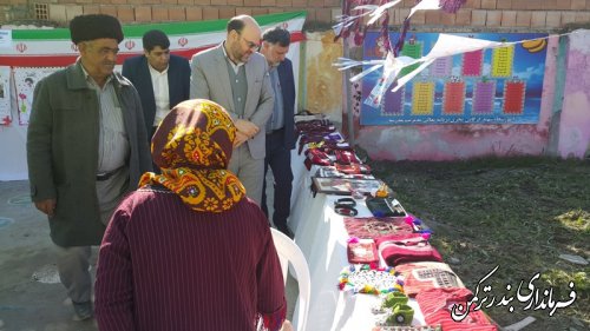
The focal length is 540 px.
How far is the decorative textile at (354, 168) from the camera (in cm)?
418.8
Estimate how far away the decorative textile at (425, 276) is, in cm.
239.5
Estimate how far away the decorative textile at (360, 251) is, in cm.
273.0
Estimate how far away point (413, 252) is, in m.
2.67
